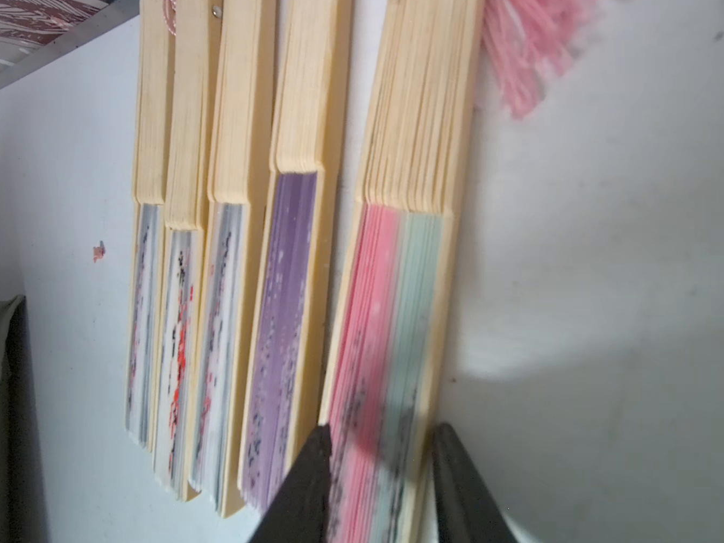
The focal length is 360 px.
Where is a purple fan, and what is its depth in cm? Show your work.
Location: (280, 309)
Opposite edges: (258, 508), (297, 173)
Span in pixels = √((297 − 258)² + (508 − 173)²) = 337 px
True span ≈ 10.8 cm
Depth = focal length × true span ÷ span in pixels = 360 × 10.8 ÷ 337 = 11.5 cm
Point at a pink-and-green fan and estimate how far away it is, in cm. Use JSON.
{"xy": [399, 309], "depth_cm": 9.7}
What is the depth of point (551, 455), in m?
0.08
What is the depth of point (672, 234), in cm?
7.1
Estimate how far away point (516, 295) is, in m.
0.09
